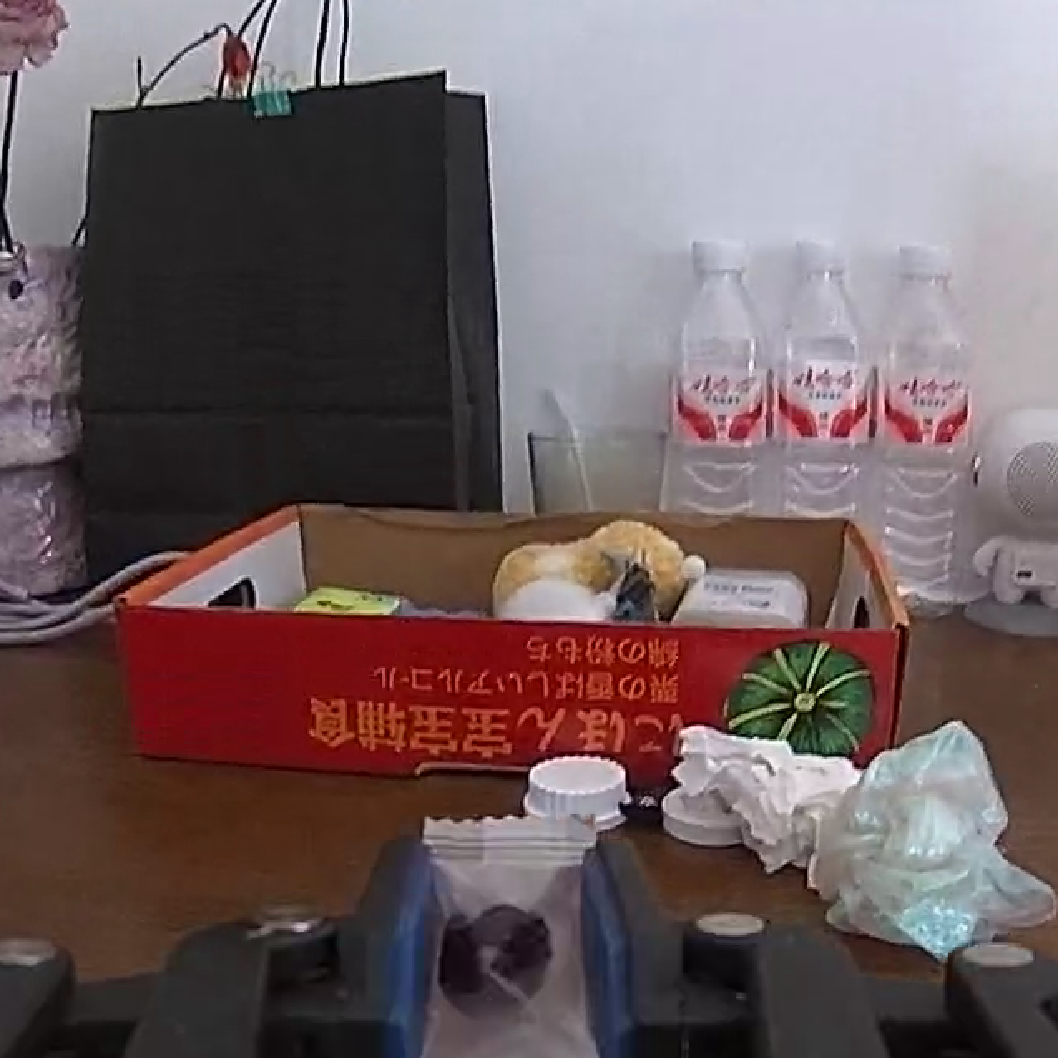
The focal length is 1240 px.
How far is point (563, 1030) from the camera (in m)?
0.123
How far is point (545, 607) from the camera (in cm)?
59.2
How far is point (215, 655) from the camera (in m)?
0.498
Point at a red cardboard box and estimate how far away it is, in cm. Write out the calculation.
Location: (240, 680)
Endpoints: (118, 634), (903, 656)
Size in pixels = sqrt((903 - 118)^2 + (656 - 634)^2) = 785 px
True size ≈ 31.8 cm
Depth = focal length * true size / size in pixels = 1240 * 31.8 / 785 = 50.2 cm
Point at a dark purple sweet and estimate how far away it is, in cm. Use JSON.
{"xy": [499, 949], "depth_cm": 12.3}
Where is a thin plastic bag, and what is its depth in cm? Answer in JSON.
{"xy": [507, 1038], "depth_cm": 12.4}
